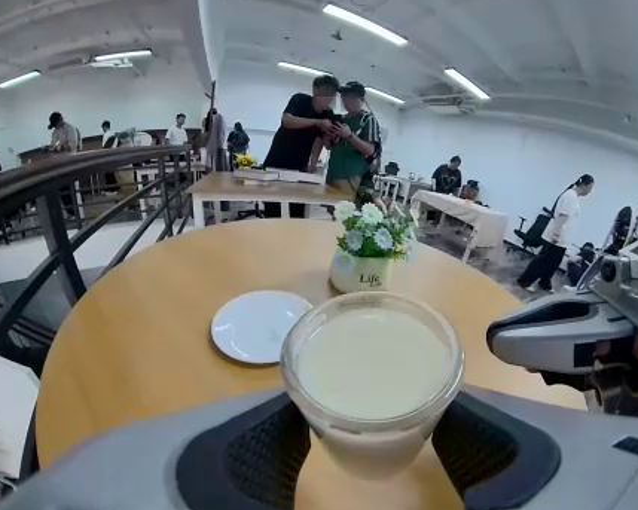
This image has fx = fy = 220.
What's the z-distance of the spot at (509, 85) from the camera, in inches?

121.7 inches

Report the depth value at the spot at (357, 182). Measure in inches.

77.3 inches

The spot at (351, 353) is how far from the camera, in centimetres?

6.7 centimetres

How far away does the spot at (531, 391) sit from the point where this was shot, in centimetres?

20.3 centimetres

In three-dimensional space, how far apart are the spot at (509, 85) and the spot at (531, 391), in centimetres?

601.1 centimetres

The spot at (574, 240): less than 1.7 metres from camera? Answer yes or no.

no

